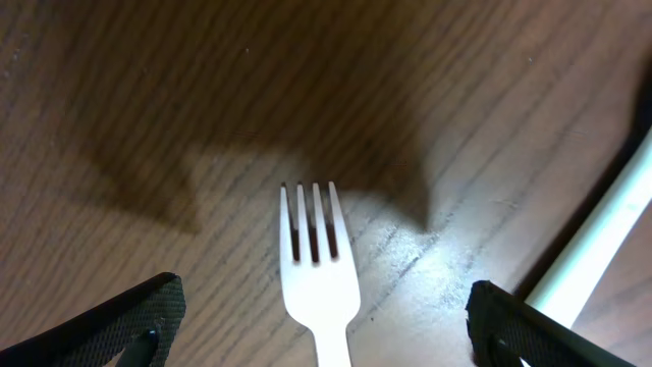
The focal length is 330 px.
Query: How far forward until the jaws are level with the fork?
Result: 2.1 cm.
